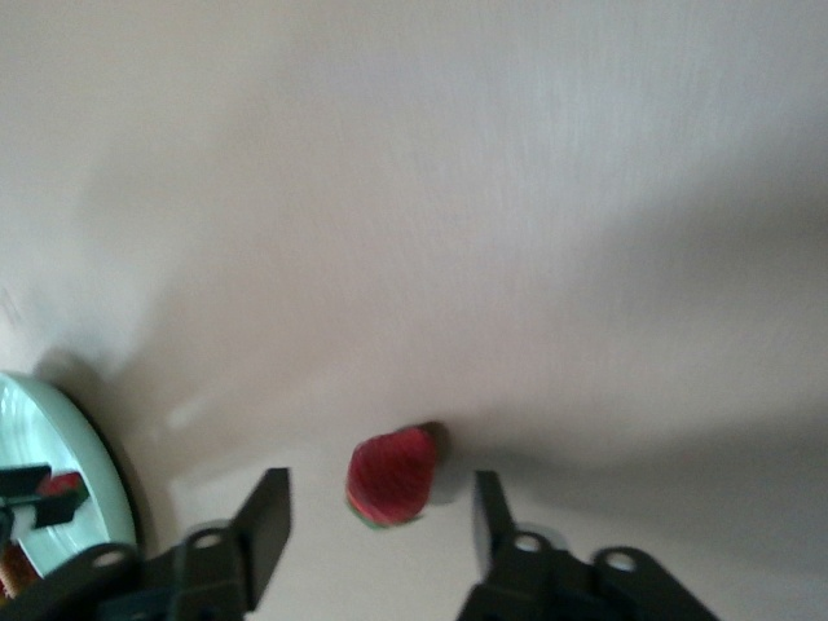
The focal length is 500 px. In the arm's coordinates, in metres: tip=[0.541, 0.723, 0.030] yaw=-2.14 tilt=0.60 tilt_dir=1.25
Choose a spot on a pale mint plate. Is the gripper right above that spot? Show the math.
Pale mint plate: at (27, 427)
Spot straight below the gripper: (384, 494)
Error right in the picture ~ -0.356 m
Error up in the picture ~ -0.080 m, after correcting for the viewing angle (in raw pixels, the point is above the landing spot)
Picture right, in the arm's axes = (cos(yaw), sin(yaw)) = (cos(-2.14), sin(-2.14)) = (-0.539, -0.842)
Picture up, in the arm's axes = (-sin(yaw), cos(yaw)) = (0.842, -0.539)
Move = error right * picture right + error up * picture up = -0.356 * (-0.539, -0.842) + (-0.080) * (0.842, -0.539) = (0.125, 0.343) m
New position = tip + move = (0.541, 0.723) + (0.125, 0.343) = (0.666, 1.066) m
Distance to move = sqrt(0.125**2 + 0.343**2) = 0.365 m
Lined up (within 0.02 m)? 0.365 >= 0.02, so no
